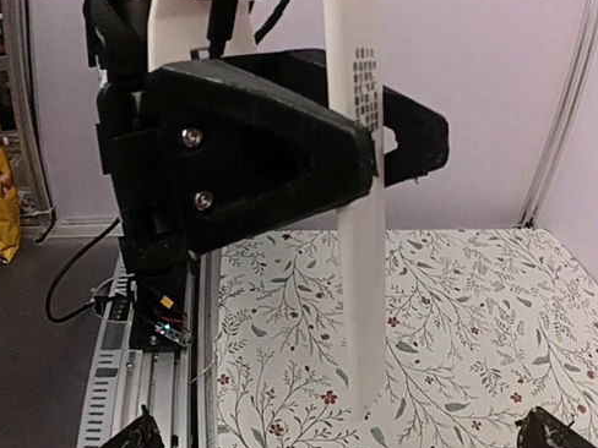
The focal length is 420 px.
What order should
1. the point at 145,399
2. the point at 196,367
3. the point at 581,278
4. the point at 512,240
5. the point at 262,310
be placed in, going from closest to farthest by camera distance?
the point at 145,399
the point at 196,367
the point at 262,310
the point at 581,278
the point at 512,240

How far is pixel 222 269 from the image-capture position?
2.124 feet

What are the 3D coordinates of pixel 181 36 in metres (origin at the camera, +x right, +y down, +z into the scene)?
(-0.049, -0.076, 0.154)

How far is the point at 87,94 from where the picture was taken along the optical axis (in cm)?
60.6

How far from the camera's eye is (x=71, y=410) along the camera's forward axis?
1.347ft

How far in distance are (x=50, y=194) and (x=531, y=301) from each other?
87.6cm

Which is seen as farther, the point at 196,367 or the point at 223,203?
the point at 196,367

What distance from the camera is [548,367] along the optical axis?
50.4cm

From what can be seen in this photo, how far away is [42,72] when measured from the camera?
1.868 ft

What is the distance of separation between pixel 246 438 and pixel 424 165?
1.304 ft

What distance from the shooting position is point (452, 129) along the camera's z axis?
2.441 feet

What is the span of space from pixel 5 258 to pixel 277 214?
2.303 ft

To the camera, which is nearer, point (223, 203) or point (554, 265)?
point (223, 203)

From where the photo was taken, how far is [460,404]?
0.460 m

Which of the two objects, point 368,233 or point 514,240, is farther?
point 514,240

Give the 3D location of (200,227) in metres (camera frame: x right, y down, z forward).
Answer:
(-0.032, 0.001, 0.133)

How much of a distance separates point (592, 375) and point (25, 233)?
98.9 cm

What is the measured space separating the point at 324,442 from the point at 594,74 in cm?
82.1

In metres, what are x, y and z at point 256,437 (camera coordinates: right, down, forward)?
(-0.050, 0.234, 0.417)

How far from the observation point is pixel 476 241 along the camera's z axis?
76.4 cm

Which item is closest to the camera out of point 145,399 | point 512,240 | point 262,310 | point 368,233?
point 368,233

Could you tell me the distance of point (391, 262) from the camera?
0.695 metres

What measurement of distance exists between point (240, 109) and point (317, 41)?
1.902 feet
